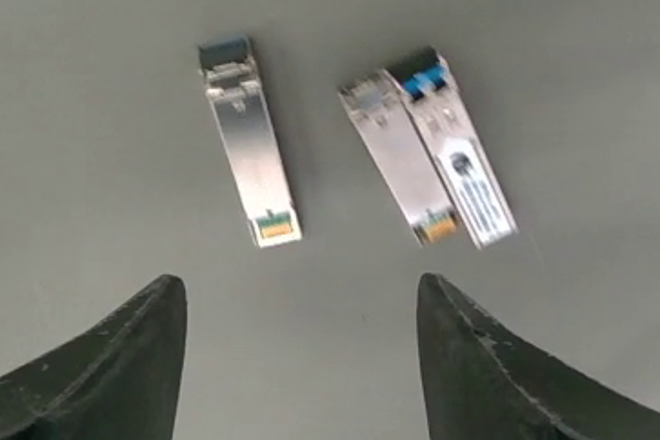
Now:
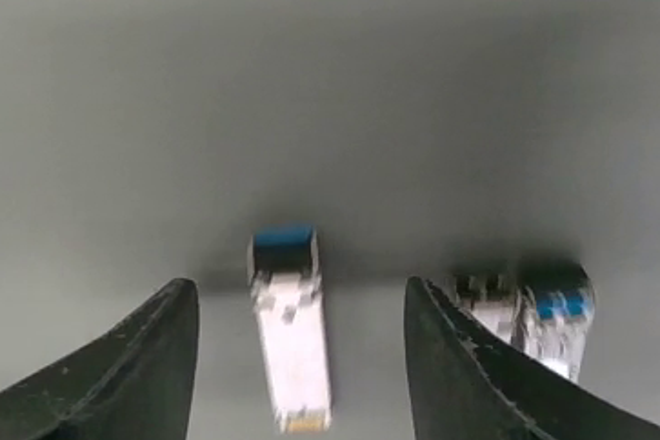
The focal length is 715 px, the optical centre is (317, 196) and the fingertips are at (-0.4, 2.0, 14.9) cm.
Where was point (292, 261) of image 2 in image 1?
[231, 57]
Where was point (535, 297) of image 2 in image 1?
[400, 82]
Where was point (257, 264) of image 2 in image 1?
[203, 63]
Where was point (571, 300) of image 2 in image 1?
[432, 74]
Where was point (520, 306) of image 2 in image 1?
[396, 93]
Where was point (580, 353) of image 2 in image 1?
[469, 121]
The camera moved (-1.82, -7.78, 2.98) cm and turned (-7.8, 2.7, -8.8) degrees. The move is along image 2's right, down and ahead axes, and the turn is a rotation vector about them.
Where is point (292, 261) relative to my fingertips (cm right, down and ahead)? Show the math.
In image 1: (231, 57)
Lens distortion: small
Corrected for the turn = (231, 57) rotated by (7.8, -2.7, 8.8) degrees = (224, -63)
Disparity in y = -63 - 261 = -324 px
Pixels from centre = -63 - 196 = -259 px
Depth = (focal length * move down - pixels from centre * move ahead) / disparity = (715 * (-7.78) - (-259) * 2.98) / (-324) = (-5562.7 - (-771.82)) / (-324) = -4790.88 / (-324) = 14.8 cm
Right of the camera = (x - centre x) * depth / focal length = (292 - 317) * 14.8 / 715 = -0.5 cm
Down from the camera = (y - centre y) * depth / focal length = (261 - 196) * 14.8 / 715 = 1.3 cm
From the fingertips = (right, down, depth) - fingertips = (-0.5, 1.3, 14.8) - (-0.4, 2.0, 14.9) = (-0.1, -0.7, -0.1) cm
Between the fingers? yes
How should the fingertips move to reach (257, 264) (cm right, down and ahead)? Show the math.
In image 1: (203, 63)
Lens distortion: small
Corrected for the turn = (203, 63) rotated by (7.8, -2.7, 8.8) degrees = (194, -62)
Disparity in y = -62 - 264 = -326 px
Pixels from centre = -62 - 196 = -258 px
Depth = (focal length * move down - pixels from centre * move ahead) / disparity = (715 * (-7.78) - (-258) * 2.98) / (-326) = (-5562.7 - (-768.84)) / (-326) = -4793.86 / (-326) = 14.7 cm
Right of the camera = (x - centre x) * depth / focal length = (257 - 317) * 14.7 / 715 = -1.2 cm
Down from the camera = (y - centre y) * depth / focal length = (264 - 196) * 14.7 / 715 = 1.4 cm
From the fingertips = (right, down, depth) - fingertips = (-1.2, 1.4, 14.7) - (-0.4, 2.0, 14.9) = (-0.8, -0.6, -0.2) cm
Between the fingers? yes
